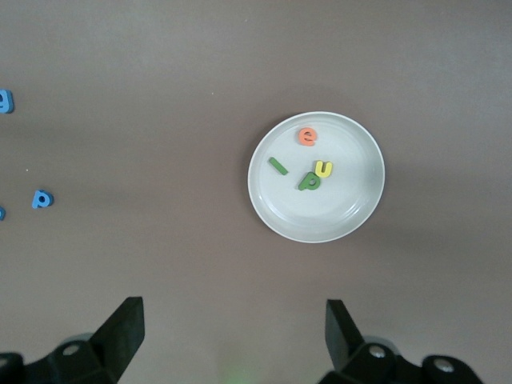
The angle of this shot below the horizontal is 72°.
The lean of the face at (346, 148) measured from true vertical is 81°.
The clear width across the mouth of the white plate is 189 mm.
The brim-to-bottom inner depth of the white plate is 21 mm.
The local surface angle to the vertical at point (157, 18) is 90°.
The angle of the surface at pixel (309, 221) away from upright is 74°.
